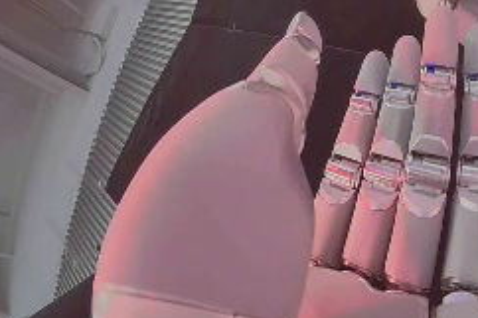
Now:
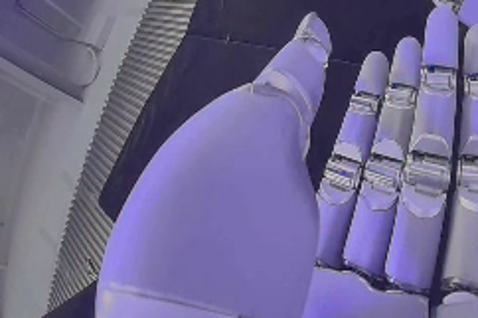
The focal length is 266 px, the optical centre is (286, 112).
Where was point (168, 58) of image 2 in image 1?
[174, 46]
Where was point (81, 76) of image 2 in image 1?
[87, 65]
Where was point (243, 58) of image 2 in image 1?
[248, 46]
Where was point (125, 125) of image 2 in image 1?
[131, 113]
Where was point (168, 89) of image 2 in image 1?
[174, 77]
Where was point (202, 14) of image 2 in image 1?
[207, 3]
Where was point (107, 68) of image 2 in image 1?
[113, 57]
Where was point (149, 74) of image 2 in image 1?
[154, 62]
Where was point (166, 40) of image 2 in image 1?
[170, 28]
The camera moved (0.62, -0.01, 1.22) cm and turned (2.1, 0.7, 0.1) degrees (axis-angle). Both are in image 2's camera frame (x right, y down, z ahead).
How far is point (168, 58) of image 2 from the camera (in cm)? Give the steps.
Match in image 1: (174, 46)
Lens distortion: too large to triangulate
Depth ≈ 112.5 cm
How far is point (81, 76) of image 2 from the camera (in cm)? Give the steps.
Match in image 1: (87, 65)
Lens distortion: too large to triangulate
Depth ≈ 140.1 cm
